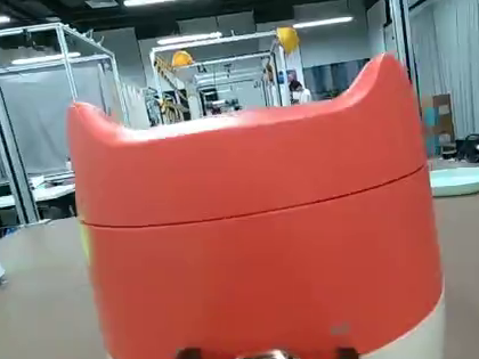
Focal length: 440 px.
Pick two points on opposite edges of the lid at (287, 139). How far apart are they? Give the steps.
Actual size ≈ 13.7 cm
Edge pixels: (75, 173), (419, 118)
Size in the image = √((419 − 75)² + (173 − 118)²) = 348 px
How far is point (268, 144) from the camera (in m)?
0.14
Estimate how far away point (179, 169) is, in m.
0.14
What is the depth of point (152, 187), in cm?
14.8
